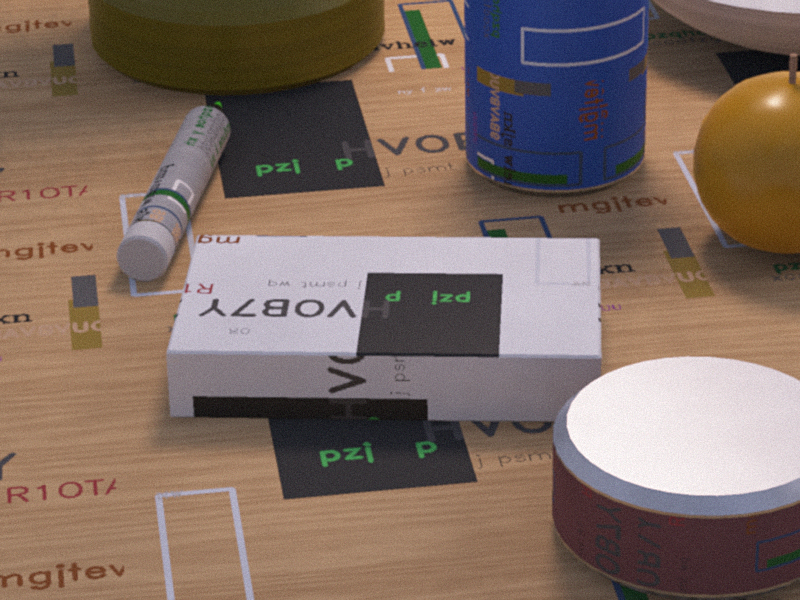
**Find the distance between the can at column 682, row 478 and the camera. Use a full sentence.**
Along the camera's viewing axis, the can at column 682, row 478 is 30.3 inches out.

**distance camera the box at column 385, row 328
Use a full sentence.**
Relative to the camera, the box at column 385, row 328 sits at a depth of 34.2 inches.

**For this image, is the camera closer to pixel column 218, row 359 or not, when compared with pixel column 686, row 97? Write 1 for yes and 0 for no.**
1

